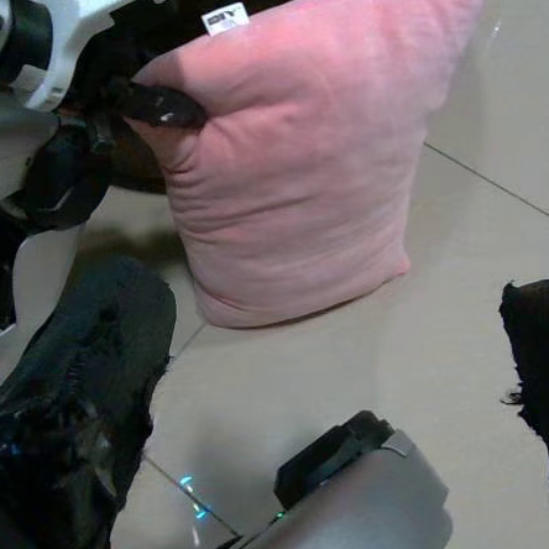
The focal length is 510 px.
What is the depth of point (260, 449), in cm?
52.9
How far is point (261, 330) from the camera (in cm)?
58.7
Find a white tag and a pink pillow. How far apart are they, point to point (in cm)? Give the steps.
White tag: pixel (233, 16), depth ~ 34.8 cm
Pink pillow: pixel (320, 94), depth ~ 37.3 cm
Offset in the image plane ~ 7.7 cm
Depth offset = 37.3 - 34.8 = 2.5 cm
Straight-line distance = sqrt(offset in the image plane**2 + depth offset**2) = sqrt(7.7**2 + 2.5**2) = 8.1 cm
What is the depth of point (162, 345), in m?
0.10
